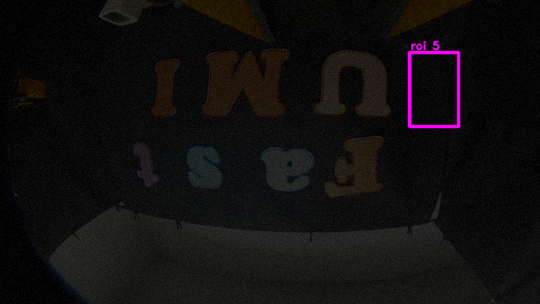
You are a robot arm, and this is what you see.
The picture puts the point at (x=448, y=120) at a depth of 67.4 centimetres.
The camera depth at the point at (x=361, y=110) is 80.5 centimetres.
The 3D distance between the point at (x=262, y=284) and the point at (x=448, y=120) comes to 226.2 centimetres.
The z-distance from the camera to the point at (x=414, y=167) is 84.8 centimetres.
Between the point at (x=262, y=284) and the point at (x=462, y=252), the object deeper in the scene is the point at (x=262, y=284).
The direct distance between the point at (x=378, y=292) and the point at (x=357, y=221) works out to 132.4 centimetres.
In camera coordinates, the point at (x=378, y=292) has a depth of 146.7 centimetres.
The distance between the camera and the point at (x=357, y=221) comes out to 103.3 centimetres.
